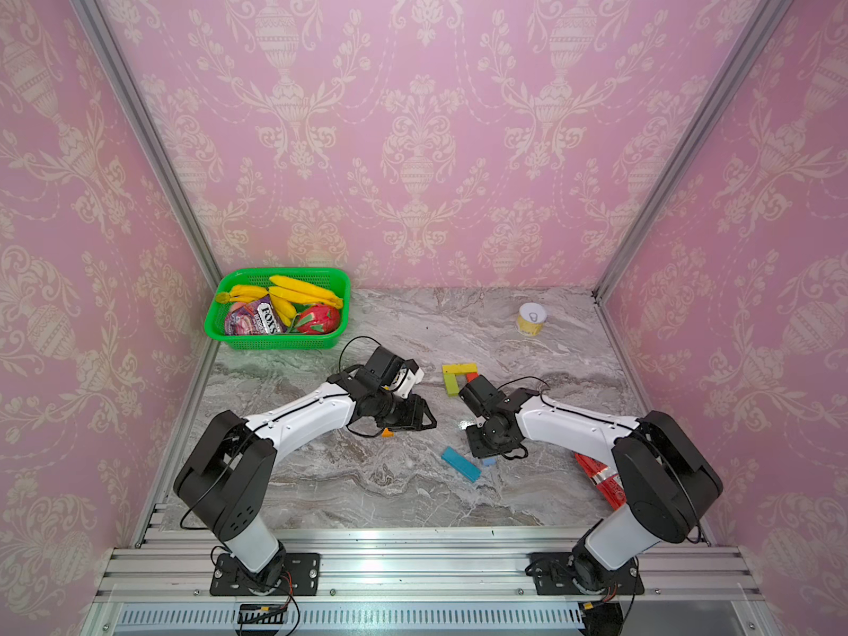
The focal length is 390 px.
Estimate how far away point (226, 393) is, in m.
1.012
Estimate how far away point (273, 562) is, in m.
0.657
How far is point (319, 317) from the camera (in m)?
1.055
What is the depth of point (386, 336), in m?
1.128
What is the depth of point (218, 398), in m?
1.003
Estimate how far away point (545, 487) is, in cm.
86.2
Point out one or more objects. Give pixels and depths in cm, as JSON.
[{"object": "green plastic basket", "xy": [216, 320], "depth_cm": 107.2}, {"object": "red dragon fruit", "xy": [316, 319], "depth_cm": 104.8}, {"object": "purple snack packet", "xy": [260, 318], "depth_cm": 107.4}, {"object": "yellow white can", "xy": [531, 315], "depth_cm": 109.9}, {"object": "lower yellow banana", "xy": [285, 312], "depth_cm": 111.3}]
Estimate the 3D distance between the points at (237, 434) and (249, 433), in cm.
2.4
